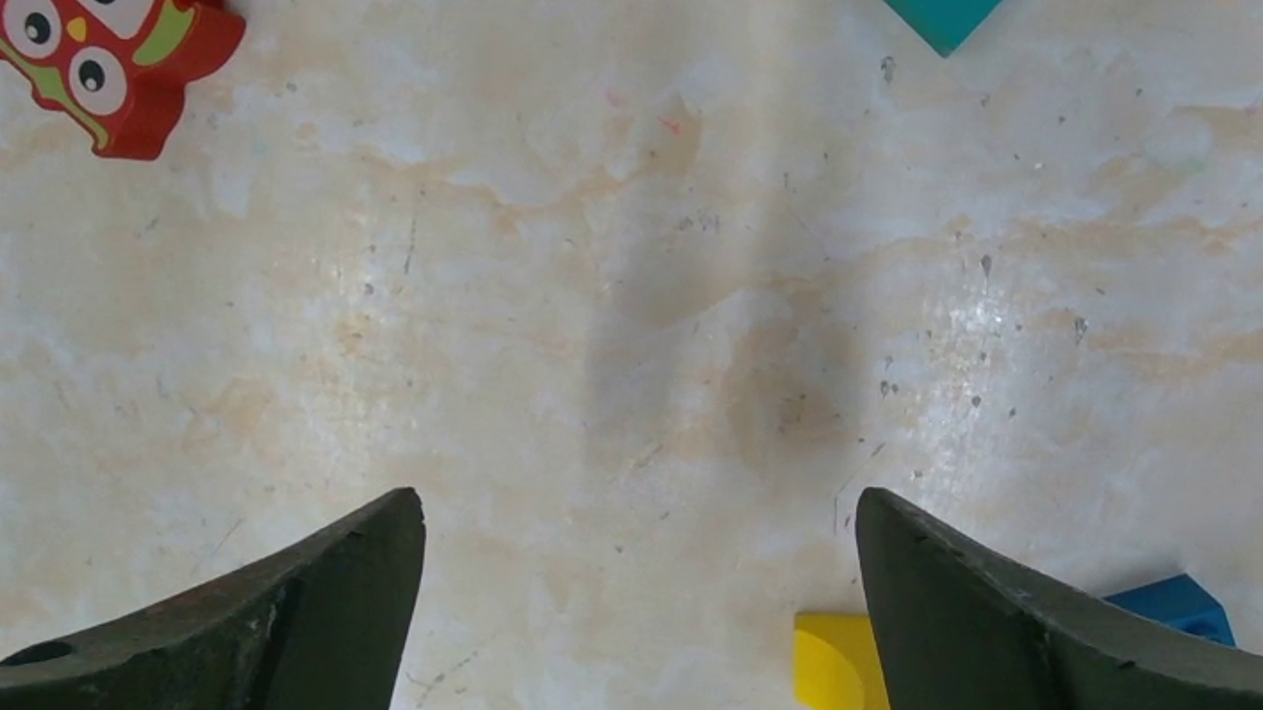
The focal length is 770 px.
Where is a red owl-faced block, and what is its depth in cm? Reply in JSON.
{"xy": [111, 31], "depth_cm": 20.6}
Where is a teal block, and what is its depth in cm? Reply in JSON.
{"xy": [930, 9], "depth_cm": 18.0}
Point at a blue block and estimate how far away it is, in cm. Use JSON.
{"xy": [1172, 602], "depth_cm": 20.5}
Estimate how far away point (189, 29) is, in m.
0.20
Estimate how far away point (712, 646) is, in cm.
24.0
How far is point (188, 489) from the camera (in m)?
0.26
